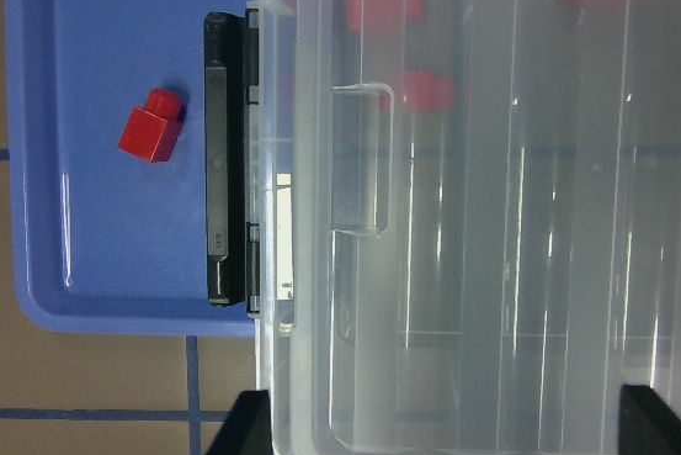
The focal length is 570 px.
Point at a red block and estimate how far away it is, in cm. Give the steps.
Location: (152, 131)
Edge pixels: (140, 158), (169, 91)
Span in the image = sqrt((169 - 140)^2 + (158 - 91)^2) = 73 px
Actual span: about 5.9 cm
Distance = focal length * actual span / span in the image = 570 * 5.9 / 73 = 46.1 cm
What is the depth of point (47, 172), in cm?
47.9
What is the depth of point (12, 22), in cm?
45.2
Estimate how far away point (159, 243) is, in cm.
49.3
